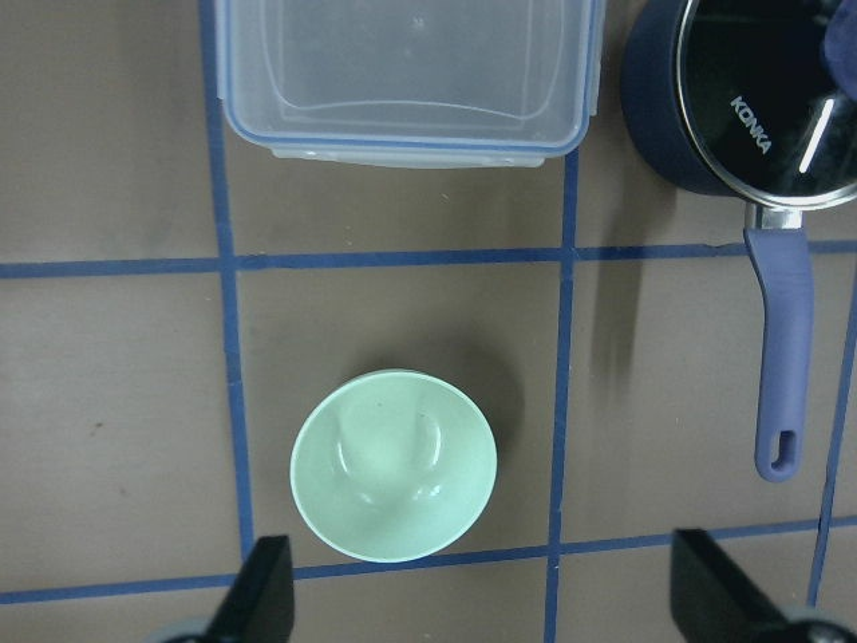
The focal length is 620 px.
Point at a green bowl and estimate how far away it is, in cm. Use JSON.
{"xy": [394, 456], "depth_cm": 45.8}
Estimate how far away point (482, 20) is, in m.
0.34
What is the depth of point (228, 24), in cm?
31.8
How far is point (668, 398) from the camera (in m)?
0.48
